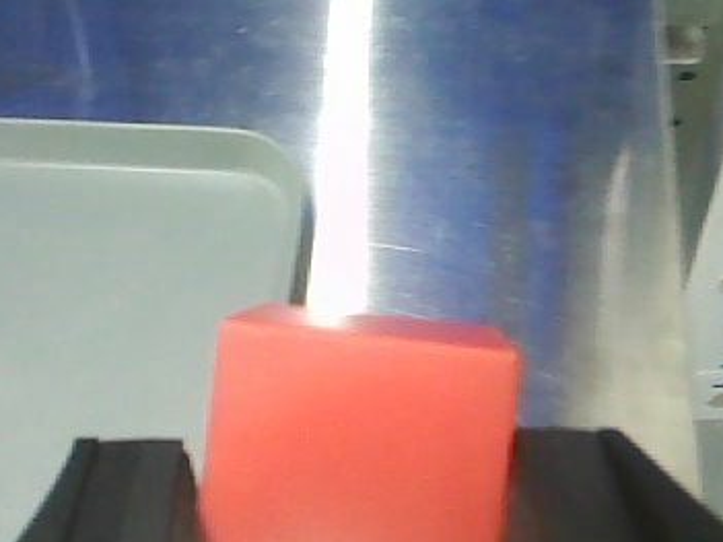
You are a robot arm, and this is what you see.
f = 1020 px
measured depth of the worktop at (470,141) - 16.0 in.
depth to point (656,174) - 15.5 in.
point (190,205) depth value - 15.3 in.
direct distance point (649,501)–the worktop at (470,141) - 12.6 in.
